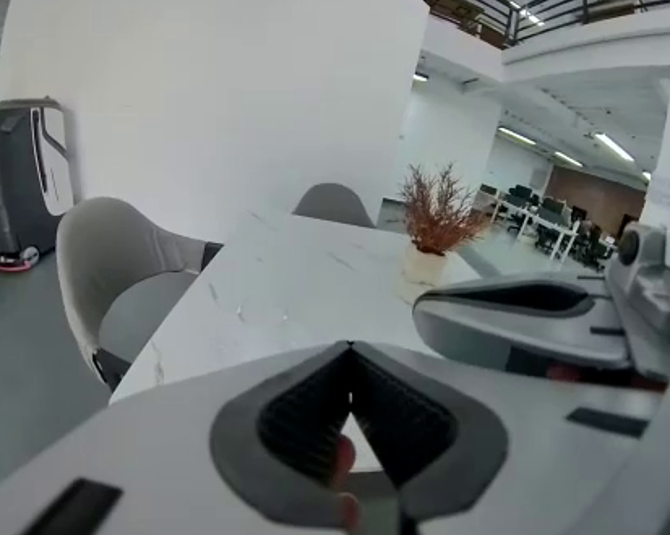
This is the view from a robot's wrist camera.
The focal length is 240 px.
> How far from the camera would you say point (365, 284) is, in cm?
Approx. 53.6 centimeters
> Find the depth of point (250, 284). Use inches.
Approx. 17.9 inches
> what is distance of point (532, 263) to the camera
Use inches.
Approx. 133.9 inches
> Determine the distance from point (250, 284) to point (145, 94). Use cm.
Approx. 190.1 centimeters
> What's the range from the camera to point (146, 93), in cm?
Approx. 123.1 centimeters
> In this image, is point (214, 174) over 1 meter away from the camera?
Yes
